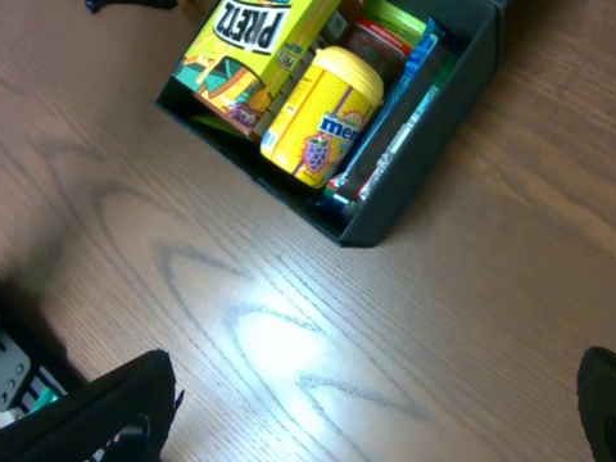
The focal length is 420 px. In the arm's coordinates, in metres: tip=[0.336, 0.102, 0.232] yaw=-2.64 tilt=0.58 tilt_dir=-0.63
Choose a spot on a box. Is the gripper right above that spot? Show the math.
Box: pixel (389, 200)
Spot straight below the gripper: (454, 300)
Error right in the image ≈ -0.042 m
Error up in the image ≈ 0.075 m
Image right, in the arm's axes = (cos(yaw), sin(yaw)) = (cos(-2.64), sin(-2.64)) = (-0.877, -0.481)
Image up, in the arm's axes = (-sin(yaw), cos(yaw)) = (0.481, -0.877)
Move = error right × image right + error up × image up = -0.042 × (-0.877, -0.481) + 0.075 × (0.481, -0.877) = (0.073, -0.046) m
Goal = tip + move = (0.336, 0.102) + (0.073, -0.046) = (0.409, 0.056) m
Distance to move = √(0.073² + (-0.046)²) = 0.086 m
Lined up (within 0.02 m)? 0.086 ≥ 0.02, so no
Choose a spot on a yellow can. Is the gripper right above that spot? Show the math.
Yellow can: pixel (335, 100)
Spot straight below the gripper: (454, 300)
Error right in the image ≈ -0.071 m
Error up in the image ≈ 0.138 m
Image right, in the arm's axes = (cos(yaw), sin(yaw)) = (cos(-2.64), sin(-2.64)) = (-0.877, -0.481)
Image up, in the arm's axes = (-sin(yaw), cos(yaw)) = (0.481, -0.877)
Move = error right × image right + error up × image up = -0.071 × (-0.877, -0.481) + 0.138 × (0.481, -0.877) = (0.129, -0.087) m
Goal = tip + move = (0.336, 0.102) + (0.129, -0.087) = (0.465, 0.015) m
Distance to move = √(0.129² + (-0.087)²) = 0.156 m
Lined up (within 0.02 m)? 0.156 ≥ 0.02, so no
